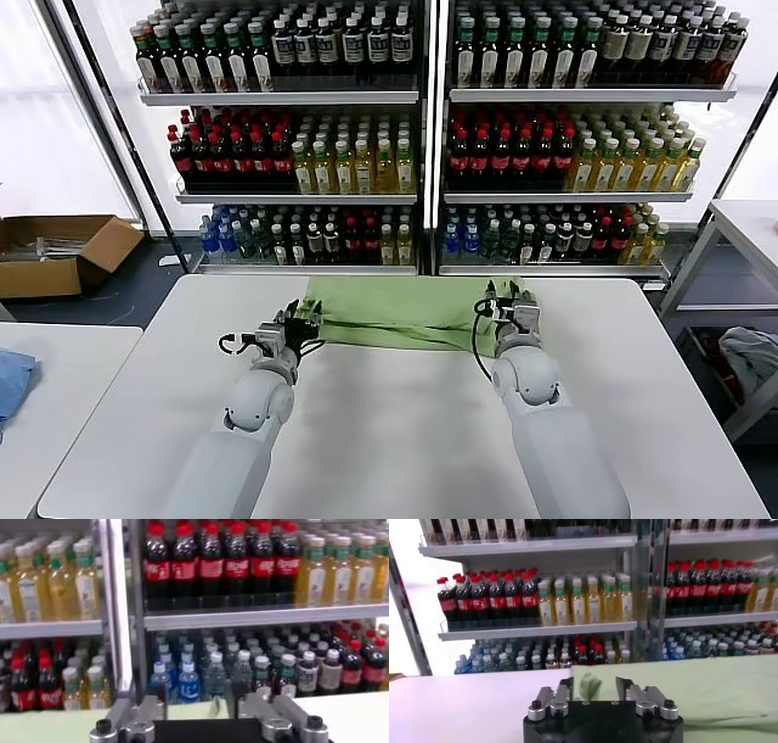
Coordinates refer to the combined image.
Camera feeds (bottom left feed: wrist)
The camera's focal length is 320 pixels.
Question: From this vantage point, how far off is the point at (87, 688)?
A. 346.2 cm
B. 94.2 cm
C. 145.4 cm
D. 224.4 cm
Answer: B.

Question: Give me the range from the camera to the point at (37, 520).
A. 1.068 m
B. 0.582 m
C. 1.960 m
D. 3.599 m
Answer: A.

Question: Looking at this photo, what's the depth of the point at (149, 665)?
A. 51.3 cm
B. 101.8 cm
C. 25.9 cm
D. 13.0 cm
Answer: B.

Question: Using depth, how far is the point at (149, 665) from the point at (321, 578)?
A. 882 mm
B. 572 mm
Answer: B.

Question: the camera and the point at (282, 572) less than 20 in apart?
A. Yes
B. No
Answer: B.

